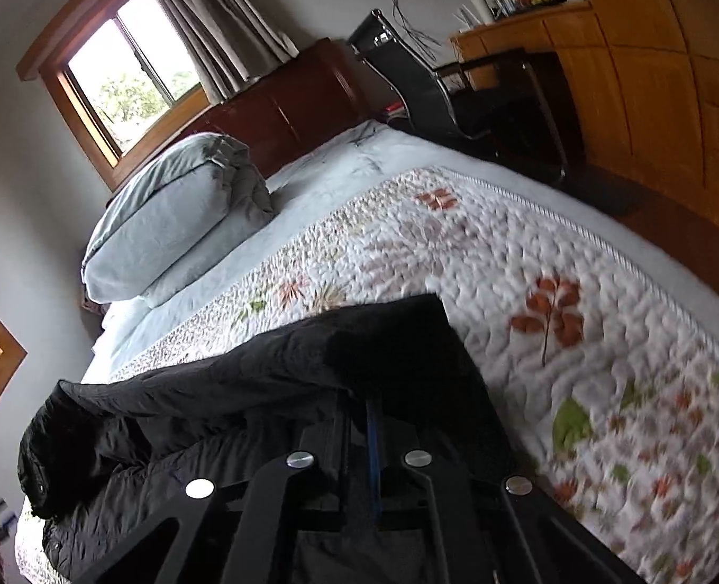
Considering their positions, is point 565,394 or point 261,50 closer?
point 565,394

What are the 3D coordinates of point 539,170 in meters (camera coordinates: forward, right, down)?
(1.141, 0.746, -0.520)

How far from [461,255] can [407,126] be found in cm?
124.9

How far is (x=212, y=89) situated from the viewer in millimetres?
1456

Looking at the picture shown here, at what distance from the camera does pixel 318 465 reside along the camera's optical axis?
7.2cm

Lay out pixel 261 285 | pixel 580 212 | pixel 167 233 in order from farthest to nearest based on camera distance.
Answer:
pixel 167 233 → pixel 261 285 → pixel 580 212

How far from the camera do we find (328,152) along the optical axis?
1394mm

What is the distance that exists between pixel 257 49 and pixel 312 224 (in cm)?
145.1

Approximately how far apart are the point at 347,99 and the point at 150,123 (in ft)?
4.494

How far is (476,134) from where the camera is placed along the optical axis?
1.009 metres

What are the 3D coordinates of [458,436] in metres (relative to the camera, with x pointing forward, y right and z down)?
(0.147, 0.050, 0.072)

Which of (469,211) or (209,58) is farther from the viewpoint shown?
(209,58)

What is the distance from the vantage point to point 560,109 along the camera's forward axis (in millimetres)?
1016

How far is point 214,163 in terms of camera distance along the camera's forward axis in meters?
0.910

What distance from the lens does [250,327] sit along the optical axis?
515 millimetres

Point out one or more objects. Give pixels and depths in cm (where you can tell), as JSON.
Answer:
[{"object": "floral quilt", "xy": [569, 281], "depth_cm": 23.6}, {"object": "wooden headboard", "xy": [283, 111], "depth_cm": 162.7}, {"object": "pale folded duvet", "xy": [172, 217], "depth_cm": 89.9}, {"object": "black pants", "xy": [262, 376], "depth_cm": 14.8}, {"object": "window", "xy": [130, 69]}]

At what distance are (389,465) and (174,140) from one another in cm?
220.4

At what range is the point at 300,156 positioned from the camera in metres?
1.740
